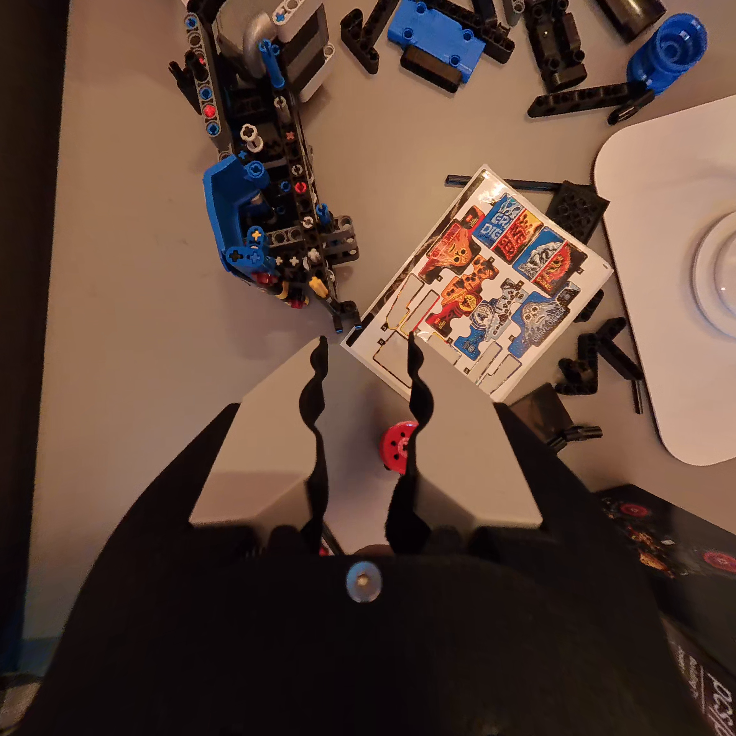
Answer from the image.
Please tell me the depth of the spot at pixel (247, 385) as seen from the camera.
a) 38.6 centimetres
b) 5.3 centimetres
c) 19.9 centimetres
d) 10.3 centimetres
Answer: c
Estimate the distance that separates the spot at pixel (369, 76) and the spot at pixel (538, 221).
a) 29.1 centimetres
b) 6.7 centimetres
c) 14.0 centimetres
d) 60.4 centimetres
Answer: c
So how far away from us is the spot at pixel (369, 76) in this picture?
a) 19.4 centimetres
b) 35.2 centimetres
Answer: a
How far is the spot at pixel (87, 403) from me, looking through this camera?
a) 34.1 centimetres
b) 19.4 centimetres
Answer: b
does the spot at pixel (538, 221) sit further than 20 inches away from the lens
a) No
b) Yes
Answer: a
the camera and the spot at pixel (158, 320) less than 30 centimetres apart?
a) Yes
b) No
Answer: a
